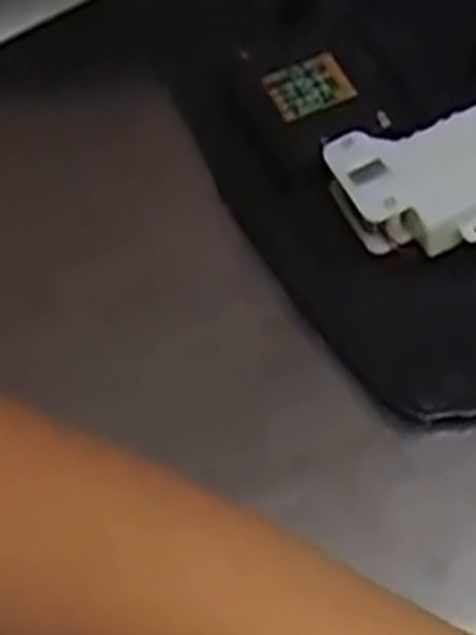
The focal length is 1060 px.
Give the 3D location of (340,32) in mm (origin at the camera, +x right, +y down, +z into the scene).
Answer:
(41, -111, 423)

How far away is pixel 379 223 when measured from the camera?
34.3cm

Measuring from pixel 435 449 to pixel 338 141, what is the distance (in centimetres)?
10.7

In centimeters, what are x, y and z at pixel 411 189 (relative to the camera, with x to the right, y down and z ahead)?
(5.7, -4.2, 34.7)

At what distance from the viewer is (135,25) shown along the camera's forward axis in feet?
1.500

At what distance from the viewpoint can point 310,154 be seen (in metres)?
0.367

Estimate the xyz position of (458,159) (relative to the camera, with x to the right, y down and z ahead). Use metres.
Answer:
(0.073, -0.052, 0.349)

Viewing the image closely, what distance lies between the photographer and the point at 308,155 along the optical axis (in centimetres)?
36.8

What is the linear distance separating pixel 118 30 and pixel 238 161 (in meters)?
0.101

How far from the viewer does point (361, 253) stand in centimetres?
35.7

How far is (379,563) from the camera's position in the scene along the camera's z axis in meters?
0.312

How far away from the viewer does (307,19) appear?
423 mm

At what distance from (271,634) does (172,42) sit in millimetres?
282

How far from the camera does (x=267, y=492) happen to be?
32.4 cm

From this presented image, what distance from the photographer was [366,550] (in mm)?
315

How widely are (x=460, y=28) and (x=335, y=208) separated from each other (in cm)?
10.7

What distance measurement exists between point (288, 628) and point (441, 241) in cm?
15.6
